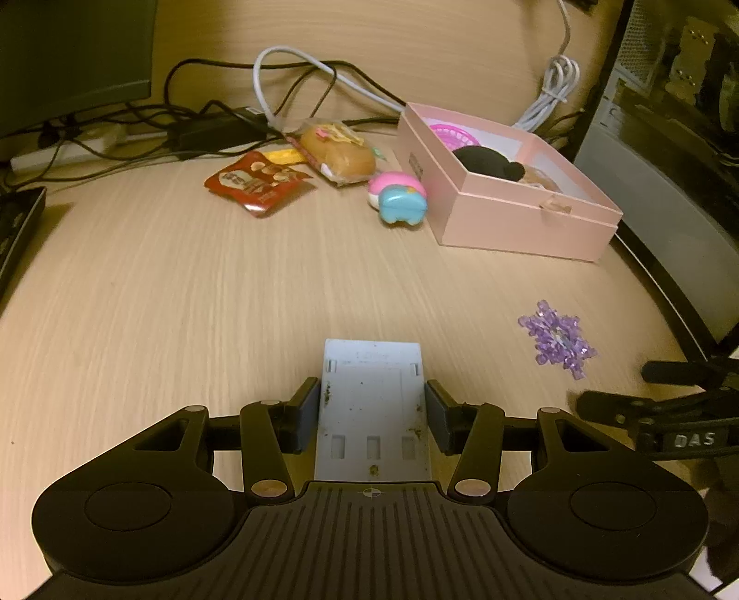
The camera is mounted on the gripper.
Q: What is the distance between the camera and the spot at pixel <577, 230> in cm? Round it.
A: 27 centimeters
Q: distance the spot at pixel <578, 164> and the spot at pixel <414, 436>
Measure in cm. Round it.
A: 45 centimeters
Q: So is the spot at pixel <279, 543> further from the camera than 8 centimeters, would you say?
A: no
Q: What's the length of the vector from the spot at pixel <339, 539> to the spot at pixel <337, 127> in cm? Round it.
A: 33 centimeters
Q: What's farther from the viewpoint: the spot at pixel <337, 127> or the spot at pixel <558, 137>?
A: the spot at pixel <558, 137>
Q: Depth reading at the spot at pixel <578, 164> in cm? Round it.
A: 39 centimeters
